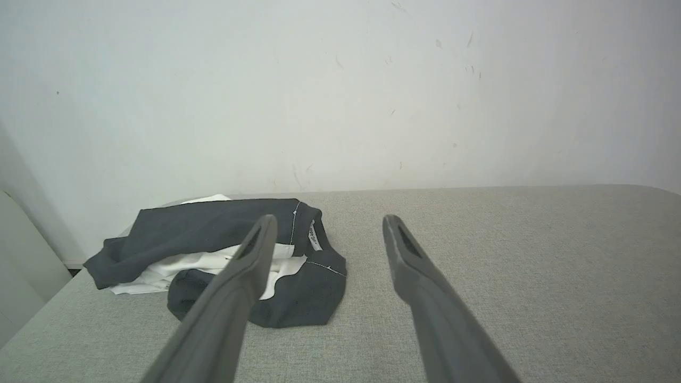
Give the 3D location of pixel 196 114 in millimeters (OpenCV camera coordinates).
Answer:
(-301, -151, 551)

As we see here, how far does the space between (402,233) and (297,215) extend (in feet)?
0.664

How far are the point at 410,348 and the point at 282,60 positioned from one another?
0.500 metres

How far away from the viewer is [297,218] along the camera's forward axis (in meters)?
0.279

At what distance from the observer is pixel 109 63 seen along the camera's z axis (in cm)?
49.9

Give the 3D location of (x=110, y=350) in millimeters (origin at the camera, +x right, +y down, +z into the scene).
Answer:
(-220, 160, 242)

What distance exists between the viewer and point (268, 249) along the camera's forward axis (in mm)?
90

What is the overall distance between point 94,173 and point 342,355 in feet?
2.428

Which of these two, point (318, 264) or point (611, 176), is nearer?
point (318, 264)

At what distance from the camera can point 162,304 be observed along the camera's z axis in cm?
28.7

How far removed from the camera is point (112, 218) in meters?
0.698

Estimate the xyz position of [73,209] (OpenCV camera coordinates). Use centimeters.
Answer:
(-71.2, 6.5, 67.9)

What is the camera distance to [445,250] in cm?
32.9

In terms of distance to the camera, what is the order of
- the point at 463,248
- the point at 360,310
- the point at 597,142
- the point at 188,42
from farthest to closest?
the point at 597,142, the point at 188,42, the point at 463,248, the point at 360,310

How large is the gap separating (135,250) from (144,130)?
40.1 cm

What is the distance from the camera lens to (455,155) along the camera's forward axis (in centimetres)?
61.0

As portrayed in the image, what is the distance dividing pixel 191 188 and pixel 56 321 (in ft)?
1.295

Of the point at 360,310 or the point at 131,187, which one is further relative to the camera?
the point at 131,187

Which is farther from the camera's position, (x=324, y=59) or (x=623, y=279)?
(x=324, y=59)

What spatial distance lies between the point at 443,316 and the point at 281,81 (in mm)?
535

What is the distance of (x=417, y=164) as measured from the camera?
0.617 m

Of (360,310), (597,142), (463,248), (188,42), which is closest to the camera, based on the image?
(360,310)

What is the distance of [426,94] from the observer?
541 millimetres
